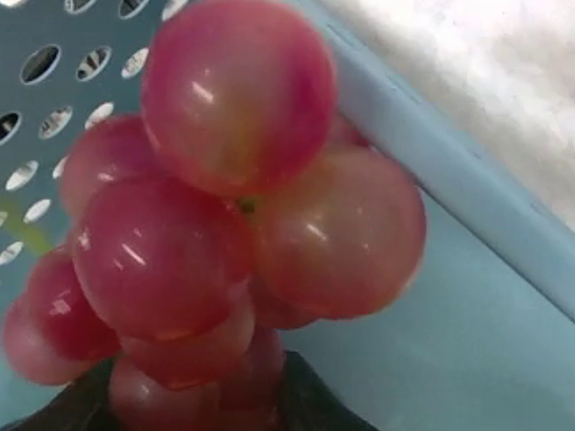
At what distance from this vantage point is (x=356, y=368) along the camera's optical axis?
6.57 inches

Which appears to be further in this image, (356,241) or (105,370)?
(105,370)

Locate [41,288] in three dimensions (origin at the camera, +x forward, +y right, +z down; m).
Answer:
(0.114, -0.042, 0.012)

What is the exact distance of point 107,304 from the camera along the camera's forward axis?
88mm

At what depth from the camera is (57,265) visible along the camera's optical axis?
115mm

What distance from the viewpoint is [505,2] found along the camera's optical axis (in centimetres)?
14.6

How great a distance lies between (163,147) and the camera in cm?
8.1

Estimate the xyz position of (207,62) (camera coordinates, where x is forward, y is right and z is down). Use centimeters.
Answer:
(7.5, -0.9, -1.6)

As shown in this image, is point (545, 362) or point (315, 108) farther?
point (545, 362)

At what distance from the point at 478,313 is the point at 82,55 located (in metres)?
0.099

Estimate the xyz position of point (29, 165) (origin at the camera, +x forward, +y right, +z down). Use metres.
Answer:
(0.143, -0.054, -0.011)

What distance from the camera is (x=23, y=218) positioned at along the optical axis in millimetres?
155

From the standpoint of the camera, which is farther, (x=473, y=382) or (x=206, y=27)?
(x=473, y=382)

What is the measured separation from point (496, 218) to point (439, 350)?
0.091m

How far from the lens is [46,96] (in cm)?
12.4

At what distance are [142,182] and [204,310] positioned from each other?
0.060 feet

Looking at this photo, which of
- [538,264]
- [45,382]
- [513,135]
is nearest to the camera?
[538,264]

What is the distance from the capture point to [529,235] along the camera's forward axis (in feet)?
0.242

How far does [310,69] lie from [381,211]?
0.064 feet

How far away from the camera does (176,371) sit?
100 mm

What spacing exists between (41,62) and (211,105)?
0.187 ft

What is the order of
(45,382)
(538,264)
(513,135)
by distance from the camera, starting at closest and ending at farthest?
(538,264), (45,382), (513,135)

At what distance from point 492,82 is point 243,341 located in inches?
3.22
